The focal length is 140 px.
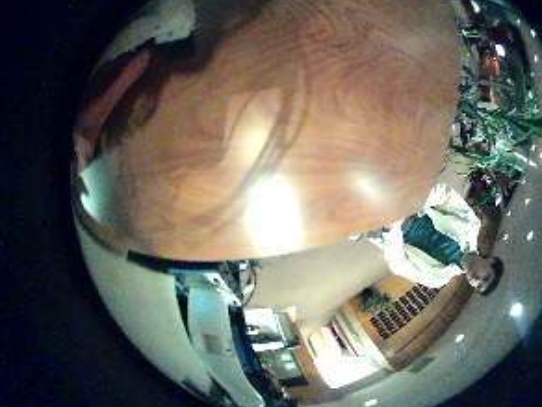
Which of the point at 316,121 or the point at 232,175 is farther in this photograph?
the point at 232,175

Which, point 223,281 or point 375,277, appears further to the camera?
point 375,277

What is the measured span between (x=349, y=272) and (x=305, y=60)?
2.744 metres

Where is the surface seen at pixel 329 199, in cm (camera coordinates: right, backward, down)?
(6.3, -14.5, -0.3)

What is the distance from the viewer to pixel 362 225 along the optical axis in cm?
18.4

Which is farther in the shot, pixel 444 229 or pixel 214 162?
pixel 444 229

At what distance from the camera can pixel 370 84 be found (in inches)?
2.91

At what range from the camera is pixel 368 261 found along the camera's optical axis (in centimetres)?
202.7

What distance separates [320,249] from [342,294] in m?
2.331

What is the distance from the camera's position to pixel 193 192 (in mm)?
127

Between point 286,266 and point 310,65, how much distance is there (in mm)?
1743

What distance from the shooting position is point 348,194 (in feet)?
0.473

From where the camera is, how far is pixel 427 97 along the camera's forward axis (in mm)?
67

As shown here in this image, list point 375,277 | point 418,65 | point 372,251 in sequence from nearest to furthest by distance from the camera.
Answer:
point 418,65 < point 372,251 < point 375,277

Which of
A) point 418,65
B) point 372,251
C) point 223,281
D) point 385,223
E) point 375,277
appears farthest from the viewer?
point 375,277

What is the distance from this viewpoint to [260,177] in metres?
0.123

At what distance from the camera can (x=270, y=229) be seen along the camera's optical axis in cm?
15.9

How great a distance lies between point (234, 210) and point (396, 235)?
0.706m

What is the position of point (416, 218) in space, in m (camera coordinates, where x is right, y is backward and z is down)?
(0.688, -0.442, 0.119)

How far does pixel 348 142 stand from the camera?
4.25 inches

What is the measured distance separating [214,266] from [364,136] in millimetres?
348

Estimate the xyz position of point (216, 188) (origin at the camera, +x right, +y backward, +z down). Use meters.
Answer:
(-0.049, -0.126, -0.011)

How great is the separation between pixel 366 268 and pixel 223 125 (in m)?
3.095
